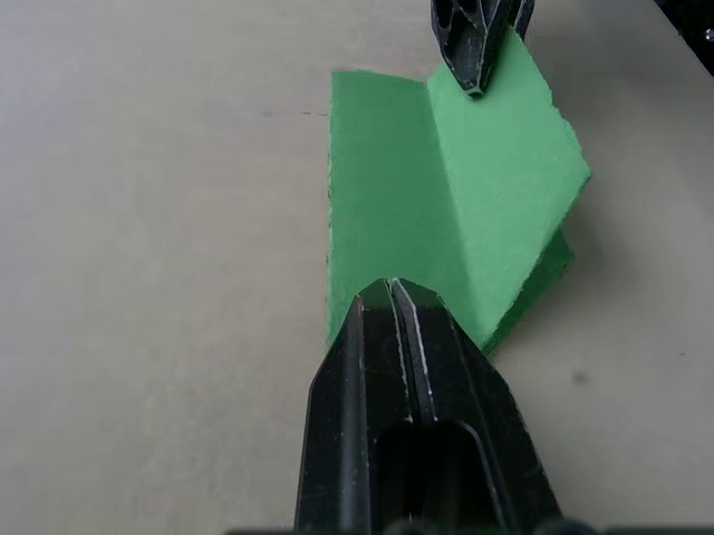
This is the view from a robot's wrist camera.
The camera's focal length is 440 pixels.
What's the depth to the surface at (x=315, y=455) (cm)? 5.8 cm
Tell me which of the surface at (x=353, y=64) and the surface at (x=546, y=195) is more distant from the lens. the surface at (x=353, y=64)
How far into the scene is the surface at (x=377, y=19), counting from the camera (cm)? 20.3 cm
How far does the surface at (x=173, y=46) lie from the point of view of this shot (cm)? 16.9 cm
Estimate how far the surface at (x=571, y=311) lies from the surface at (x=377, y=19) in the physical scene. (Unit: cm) 16.1 cm
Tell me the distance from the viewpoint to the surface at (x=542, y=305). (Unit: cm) 11.6 cm
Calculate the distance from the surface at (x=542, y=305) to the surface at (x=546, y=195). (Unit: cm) 3.0 cm
